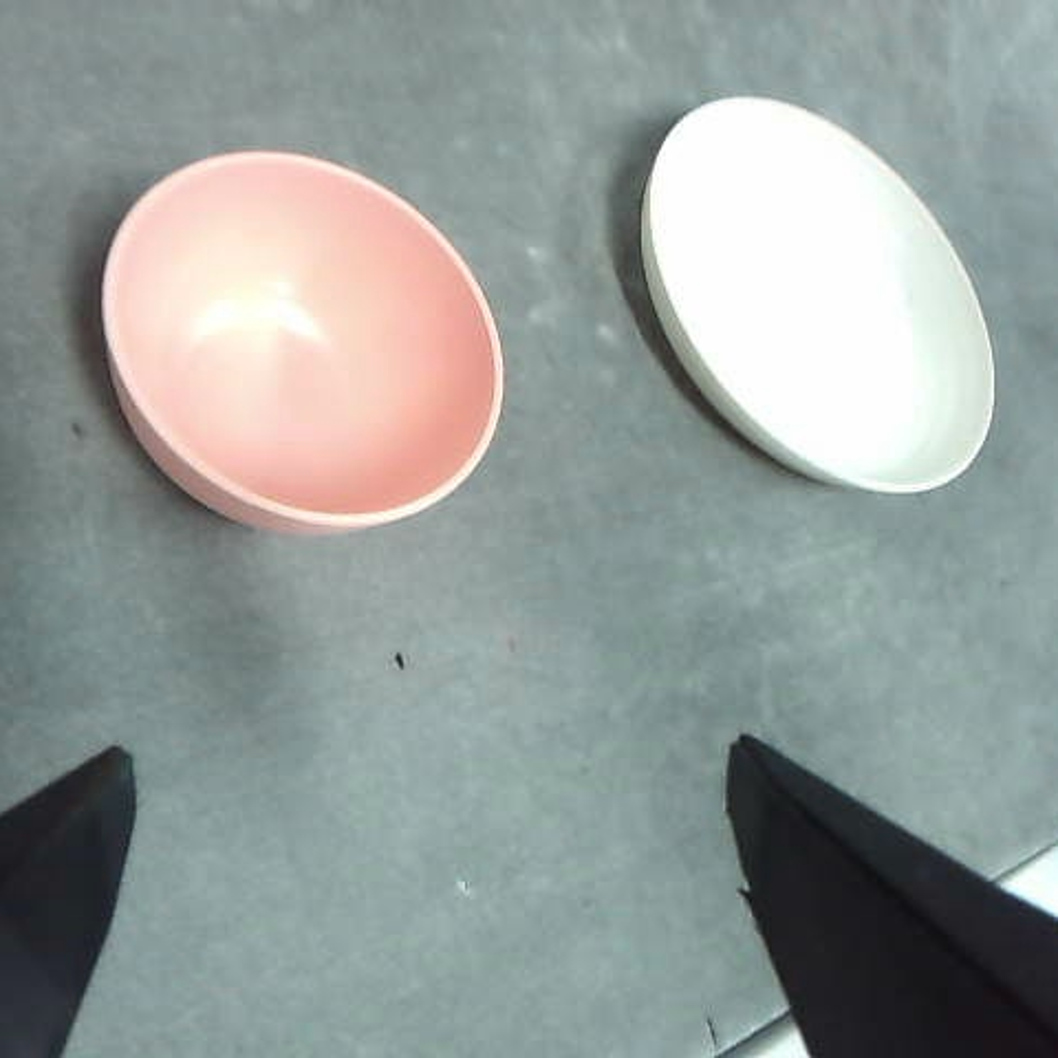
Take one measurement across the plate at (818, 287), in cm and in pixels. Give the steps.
Real size ~ 20.0 cm
Edge pixels: (679, 121), (949, 481)
Size in pixels = sqrt((949 - 679)**2 + (481 - 121)**2) = 450 px
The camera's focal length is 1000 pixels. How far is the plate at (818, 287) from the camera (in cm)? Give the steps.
Distance = focal length * real size / size in pixels = 1000 * 20.0 / 450 = 44.4 cm
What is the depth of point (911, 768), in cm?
41.2
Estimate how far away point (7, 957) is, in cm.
9.3
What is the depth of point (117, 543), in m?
0.302
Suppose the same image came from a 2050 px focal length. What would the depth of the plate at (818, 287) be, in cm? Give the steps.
Distance = focal length * real size / size in pixels = 2050 * 20.0 / 450 = 91.1 cm
